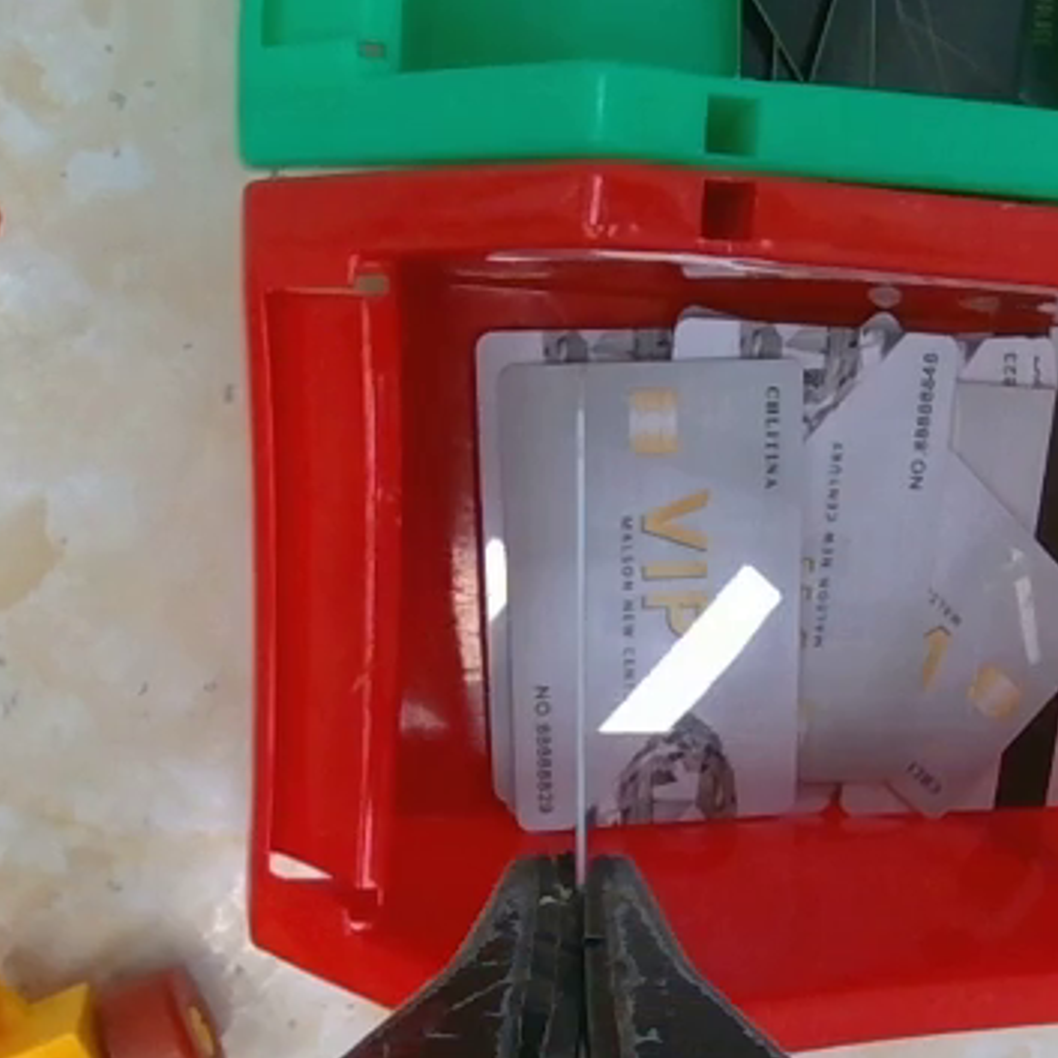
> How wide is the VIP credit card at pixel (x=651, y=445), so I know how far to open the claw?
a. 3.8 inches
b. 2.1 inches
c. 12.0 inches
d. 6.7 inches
b
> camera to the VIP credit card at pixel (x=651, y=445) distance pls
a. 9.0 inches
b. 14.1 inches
a
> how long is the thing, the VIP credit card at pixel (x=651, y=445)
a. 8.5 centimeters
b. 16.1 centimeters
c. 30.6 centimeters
a
